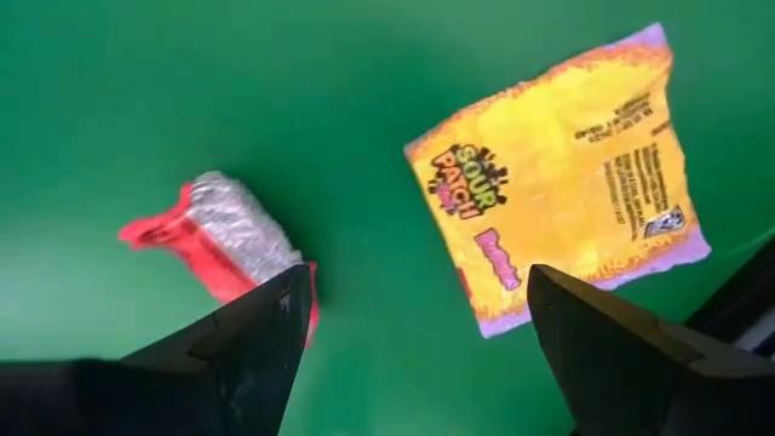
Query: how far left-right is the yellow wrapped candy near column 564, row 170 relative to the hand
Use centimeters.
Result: 4.4 right
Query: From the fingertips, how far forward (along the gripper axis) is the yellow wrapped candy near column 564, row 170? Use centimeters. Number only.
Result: 2.1
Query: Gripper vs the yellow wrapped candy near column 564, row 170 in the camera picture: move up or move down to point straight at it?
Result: up
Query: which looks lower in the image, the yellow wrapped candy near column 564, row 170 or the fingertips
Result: the fingertips
